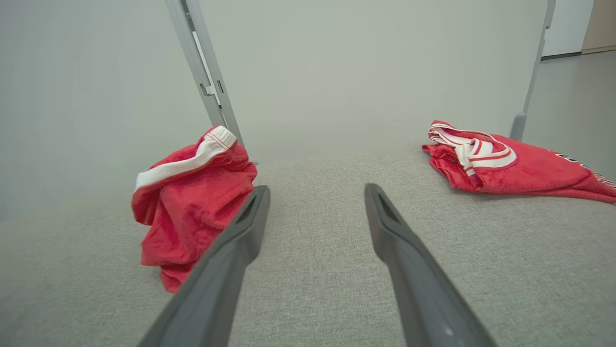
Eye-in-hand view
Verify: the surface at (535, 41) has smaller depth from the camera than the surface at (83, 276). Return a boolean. false
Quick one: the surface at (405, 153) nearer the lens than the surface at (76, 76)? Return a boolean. true
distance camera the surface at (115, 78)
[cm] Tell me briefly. It's 66.6 centimeters away.
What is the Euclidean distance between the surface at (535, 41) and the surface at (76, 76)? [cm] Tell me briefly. The distance is about 137.3 centimeters.
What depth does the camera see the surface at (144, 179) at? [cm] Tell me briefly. Looks like 21.9 centimeters.
